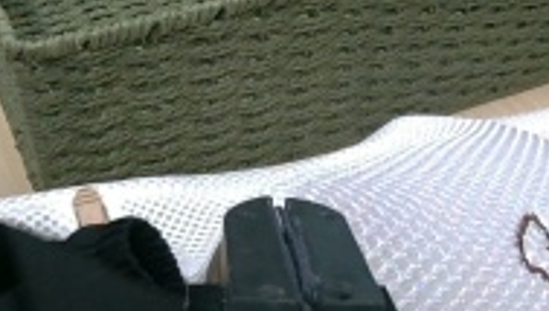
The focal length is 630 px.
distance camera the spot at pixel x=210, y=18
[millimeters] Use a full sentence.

Measured from the camera, the spot at pixel x=210, y=18 is 270 millimetres away.

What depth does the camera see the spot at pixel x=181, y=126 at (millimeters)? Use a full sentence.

Along the camera's viewing axis, the spot at pixel x=181, y=126 is 302 millimetres out.

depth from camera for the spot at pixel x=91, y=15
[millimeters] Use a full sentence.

The camera sees the spot at pixel x=91, y=15 at a depth of 464 millimetres.

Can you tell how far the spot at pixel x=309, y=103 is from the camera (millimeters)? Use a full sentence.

The z-distance from the camera to the spot at pixel x=309, y=103 is 339 millimetres.

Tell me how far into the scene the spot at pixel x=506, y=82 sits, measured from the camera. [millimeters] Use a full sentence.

The distance between the camera and the spot at pixel x=506, y=82 comes out to 421 millimetres.

